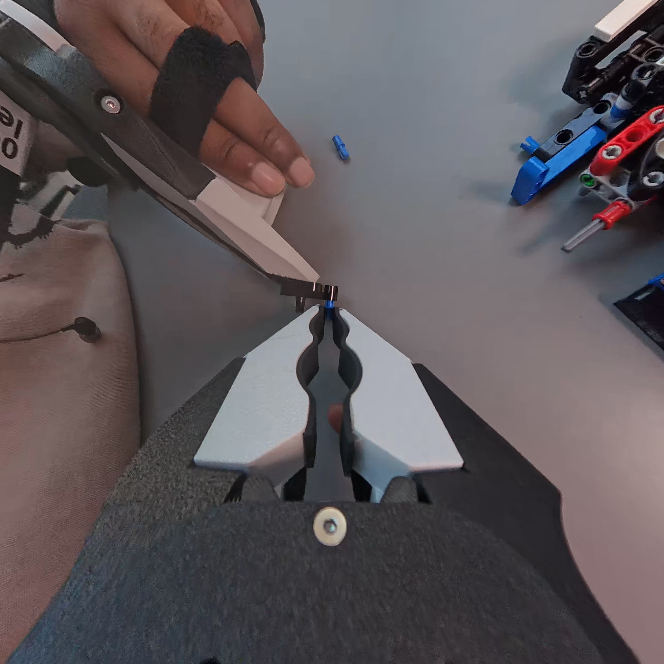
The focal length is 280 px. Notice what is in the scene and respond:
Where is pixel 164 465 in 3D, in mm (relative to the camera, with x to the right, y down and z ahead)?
(-38, 30, 63)

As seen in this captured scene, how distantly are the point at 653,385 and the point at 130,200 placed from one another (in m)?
0.374

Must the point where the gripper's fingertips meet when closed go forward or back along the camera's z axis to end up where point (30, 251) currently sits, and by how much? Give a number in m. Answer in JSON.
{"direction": "forward", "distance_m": 0.057}

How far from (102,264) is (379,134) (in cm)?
24.1

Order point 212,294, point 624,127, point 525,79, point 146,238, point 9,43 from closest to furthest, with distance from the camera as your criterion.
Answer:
point 9,43 < point 624,127 < point 525,79 < point 212,294 < point 146,238

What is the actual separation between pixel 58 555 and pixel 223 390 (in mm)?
176

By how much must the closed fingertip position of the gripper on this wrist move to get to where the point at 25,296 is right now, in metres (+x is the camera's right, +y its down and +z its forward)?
(-0.217, -0.010, 0.045)

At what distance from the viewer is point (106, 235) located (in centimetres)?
25.1

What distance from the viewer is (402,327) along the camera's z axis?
0.484 feet

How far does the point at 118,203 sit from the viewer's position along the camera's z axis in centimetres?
26.6

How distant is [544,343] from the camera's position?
0.122 m

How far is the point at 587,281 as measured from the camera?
119mm

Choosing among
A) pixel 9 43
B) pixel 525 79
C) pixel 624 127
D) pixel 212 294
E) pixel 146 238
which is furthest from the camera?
pixel 146 238

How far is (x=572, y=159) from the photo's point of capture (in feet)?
0.391

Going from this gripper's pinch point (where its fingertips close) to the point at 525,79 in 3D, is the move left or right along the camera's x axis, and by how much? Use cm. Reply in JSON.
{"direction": "right", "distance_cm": 9.6}

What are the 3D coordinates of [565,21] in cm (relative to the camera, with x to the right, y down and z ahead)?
(11.2, -14.9, 13.3)

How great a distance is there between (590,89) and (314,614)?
0.192m

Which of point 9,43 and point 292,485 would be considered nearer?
point 9,43

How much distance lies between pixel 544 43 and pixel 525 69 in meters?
0.014

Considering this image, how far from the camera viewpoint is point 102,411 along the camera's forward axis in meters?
0.193

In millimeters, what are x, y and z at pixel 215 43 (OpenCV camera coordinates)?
(-43, -106, 102)

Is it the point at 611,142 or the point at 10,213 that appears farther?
the point at 10,213

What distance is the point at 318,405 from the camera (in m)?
0.161

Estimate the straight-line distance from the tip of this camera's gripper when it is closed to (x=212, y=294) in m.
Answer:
0.103

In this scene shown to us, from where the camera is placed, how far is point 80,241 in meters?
0.231

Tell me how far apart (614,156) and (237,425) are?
15.6 centimetres

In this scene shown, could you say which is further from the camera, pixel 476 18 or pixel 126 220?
pixel 126 220
